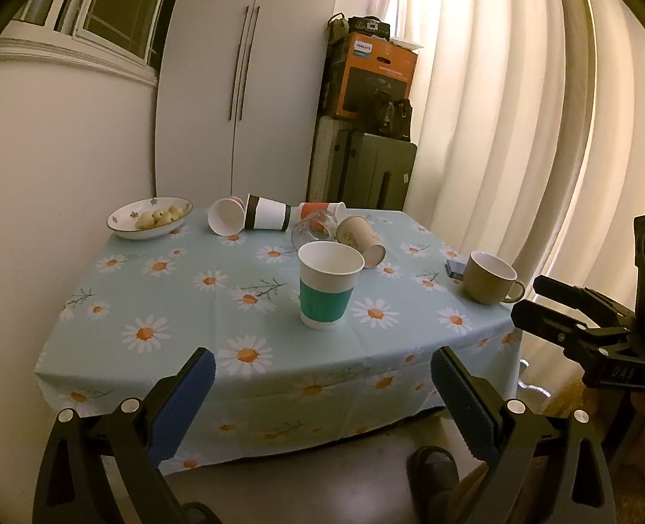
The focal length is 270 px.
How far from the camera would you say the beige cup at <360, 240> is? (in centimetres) 46.0
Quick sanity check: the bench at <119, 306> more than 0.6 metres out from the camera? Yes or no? No
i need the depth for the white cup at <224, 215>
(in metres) 0.496
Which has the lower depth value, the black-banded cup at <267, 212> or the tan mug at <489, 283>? tan mug
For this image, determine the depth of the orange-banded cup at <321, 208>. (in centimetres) 54.4
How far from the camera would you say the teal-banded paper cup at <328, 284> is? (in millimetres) 281
